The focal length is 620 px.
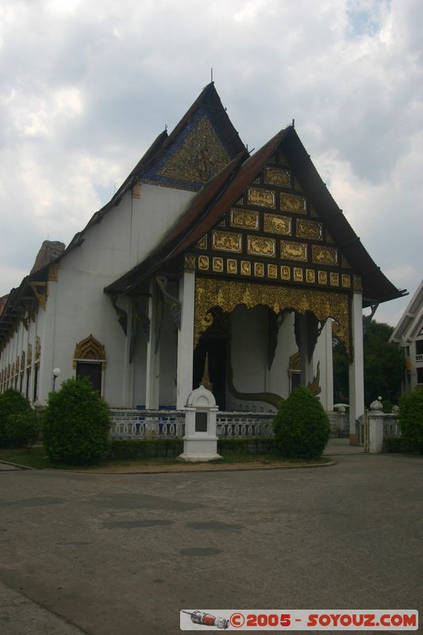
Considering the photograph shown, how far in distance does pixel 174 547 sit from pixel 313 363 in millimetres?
19614

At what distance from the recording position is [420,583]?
17.1 ft

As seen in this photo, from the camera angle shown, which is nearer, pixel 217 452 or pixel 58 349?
pixel 217 452

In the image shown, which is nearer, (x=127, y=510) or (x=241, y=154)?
(x=127, y=510)

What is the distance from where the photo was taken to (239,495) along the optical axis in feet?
32.4

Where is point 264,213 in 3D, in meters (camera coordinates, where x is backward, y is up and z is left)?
(-18.27, 3.03, -1.56)

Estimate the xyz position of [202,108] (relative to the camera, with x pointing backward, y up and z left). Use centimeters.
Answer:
(-2495, 837, 35)

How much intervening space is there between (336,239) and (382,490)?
34.5 ft

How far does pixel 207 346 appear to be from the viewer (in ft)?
74.9

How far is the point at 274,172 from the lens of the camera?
18656mm

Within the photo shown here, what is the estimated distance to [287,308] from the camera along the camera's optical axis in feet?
60.4

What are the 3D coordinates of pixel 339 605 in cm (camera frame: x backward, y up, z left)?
(-463, -214, -95)

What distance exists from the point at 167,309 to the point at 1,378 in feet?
63.0

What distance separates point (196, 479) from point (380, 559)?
630cm

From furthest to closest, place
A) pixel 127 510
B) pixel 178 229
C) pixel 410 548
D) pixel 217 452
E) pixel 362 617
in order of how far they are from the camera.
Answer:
pixel 178 229 → pixel 217 452 → pixel 127 510 → pixel 410 548 → pixel 362 617

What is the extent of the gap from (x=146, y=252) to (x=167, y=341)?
3554mm

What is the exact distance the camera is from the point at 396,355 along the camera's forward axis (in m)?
46.8

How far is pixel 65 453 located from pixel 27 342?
12874mm

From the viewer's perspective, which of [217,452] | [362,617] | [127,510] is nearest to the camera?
[362,617]

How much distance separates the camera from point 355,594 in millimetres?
4859

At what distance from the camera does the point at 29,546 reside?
6355 mm

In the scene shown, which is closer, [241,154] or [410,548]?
[410,548]

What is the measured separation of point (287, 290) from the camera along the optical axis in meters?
18.4
